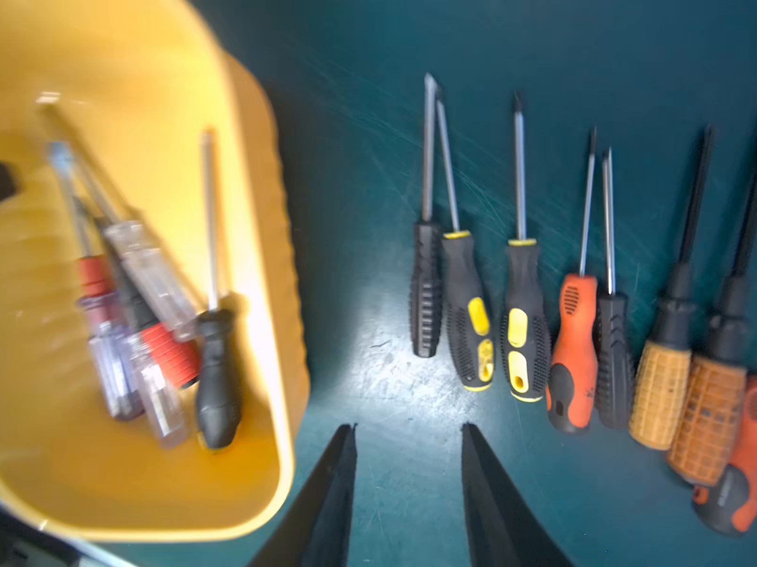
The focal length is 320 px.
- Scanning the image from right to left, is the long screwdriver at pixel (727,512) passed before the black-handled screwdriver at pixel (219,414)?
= yes
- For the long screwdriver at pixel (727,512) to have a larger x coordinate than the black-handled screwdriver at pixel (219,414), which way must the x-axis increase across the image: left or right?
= right
